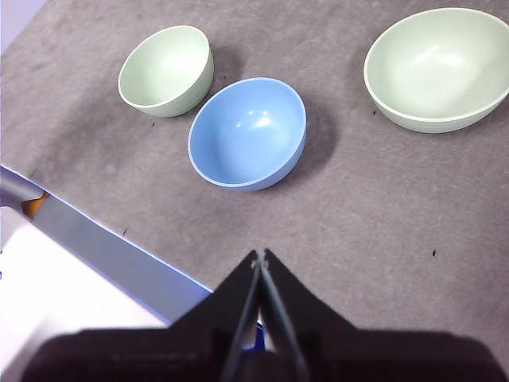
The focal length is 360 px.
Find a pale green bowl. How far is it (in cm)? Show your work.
Pixel: (168, 71)
Edge pixels: (147, 114), (191, 26)
Size in the image = sqrt((191 - 147)^2 + (114 - 26)^2) = 98 px
True size: about 13.6 cm
Distance from the camera = focal length * true size / size in the image = 360 * 13.6 / 98 = 50.0 cm
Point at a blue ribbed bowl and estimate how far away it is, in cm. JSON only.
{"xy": [248, 131], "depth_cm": 44.1}
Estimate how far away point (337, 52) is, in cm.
45.6
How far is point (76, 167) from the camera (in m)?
0.527
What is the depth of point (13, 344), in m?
0.435
